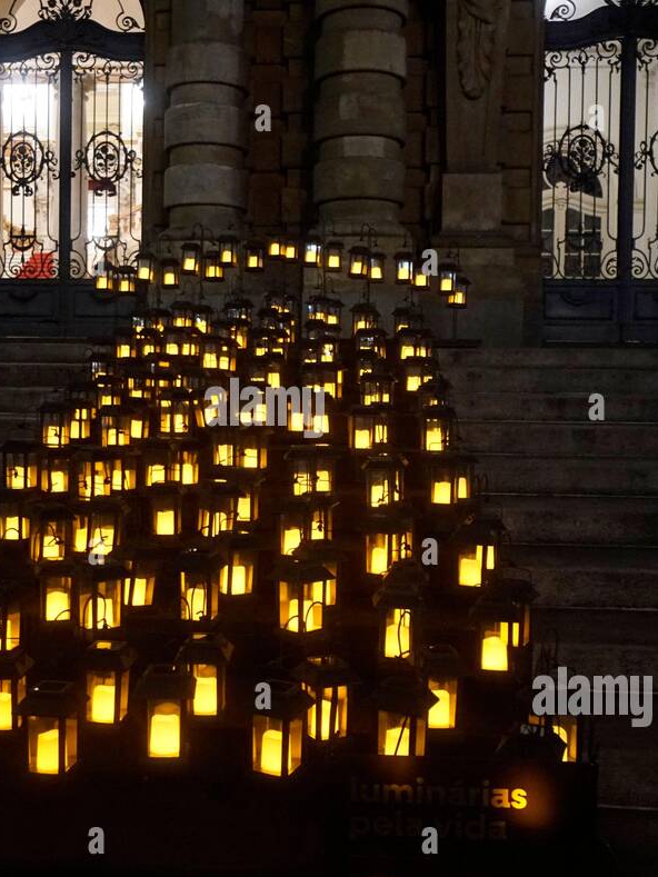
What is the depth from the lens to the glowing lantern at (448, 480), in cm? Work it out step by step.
Edges: (453, 455), (453, 504)
Physical size across the line of sight ~ 24.0 cm
Apparent size = 504 - 455 = 49 px
Focal length ~ 990 px
Depth = focal length * physical size / apparent size = 990 * 24.0 / 49 = 484.9 cm
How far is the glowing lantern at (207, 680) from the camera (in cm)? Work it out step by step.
Edges: (207, 634), (196, 716)
Physical size across the line of sight ~ 27.5 cm
Apparent size = sqrt((207 - 196)**2 + (716 - 634)**2) = 83 px
Depth = focal length * physical size / apparent size = 990 * 27.5 / 83 = 328.0 cm
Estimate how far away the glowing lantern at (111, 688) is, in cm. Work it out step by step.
Edges: (109, 640), (106, 725)
Physical size across the line of sight ~ 29.0 cm
Apparent size = sqrt((109 - 106)**2 + (725 - 640)**2) = 85 px
Depth = focal length * physical size / apparent size = 990 * 29.0 / 85 = 337.8 cm
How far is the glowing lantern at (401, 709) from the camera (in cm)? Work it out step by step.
Edges: (405, 674), (405, 756)
Physical size across the line of sight ~ 25.6 cm
Apparent size = 756 - 674 = 82 px
Depth = focal length * physical size / apparent size = 990 * 25.6 / 82 = 309.1 cm
